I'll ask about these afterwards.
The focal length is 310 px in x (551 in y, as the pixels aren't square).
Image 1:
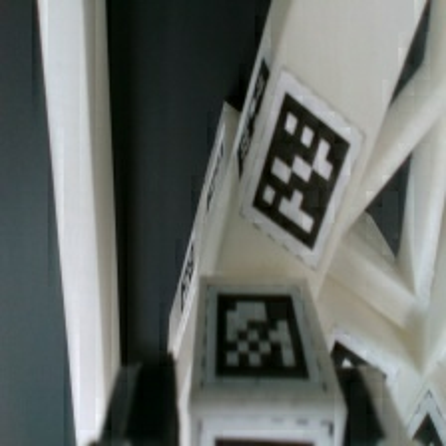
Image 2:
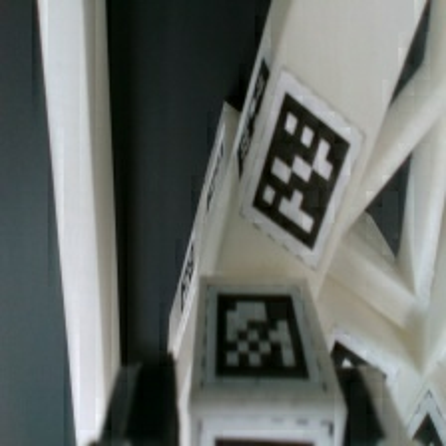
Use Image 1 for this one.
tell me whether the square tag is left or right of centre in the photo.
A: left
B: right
B: right
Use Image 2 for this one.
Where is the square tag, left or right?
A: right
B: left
A: right
